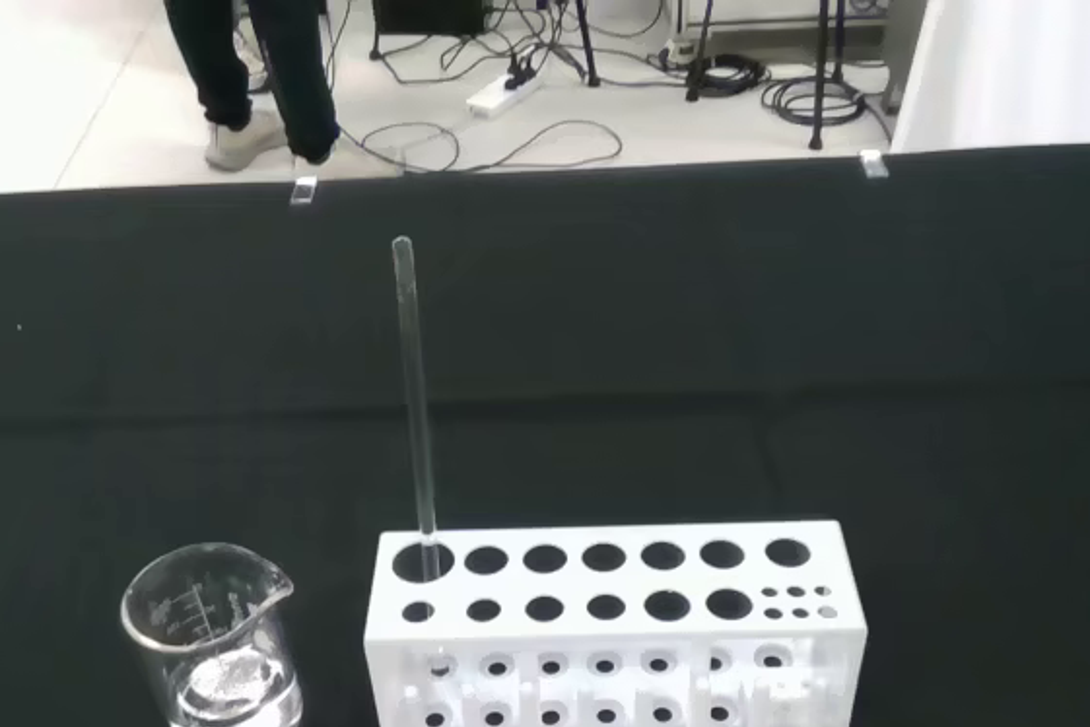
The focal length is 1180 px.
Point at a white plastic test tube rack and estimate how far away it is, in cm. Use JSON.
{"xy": [640, 661], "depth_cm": 54.9}
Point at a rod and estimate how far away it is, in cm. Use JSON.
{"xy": [403, 247], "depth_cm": 49.6}
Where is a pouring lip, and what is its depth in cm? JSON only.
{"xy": [282, 591], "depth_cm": 55.5}
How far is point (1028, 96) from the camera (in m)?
1.795
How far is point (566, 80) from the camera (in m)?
2.941
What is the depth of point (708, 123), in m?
2.746
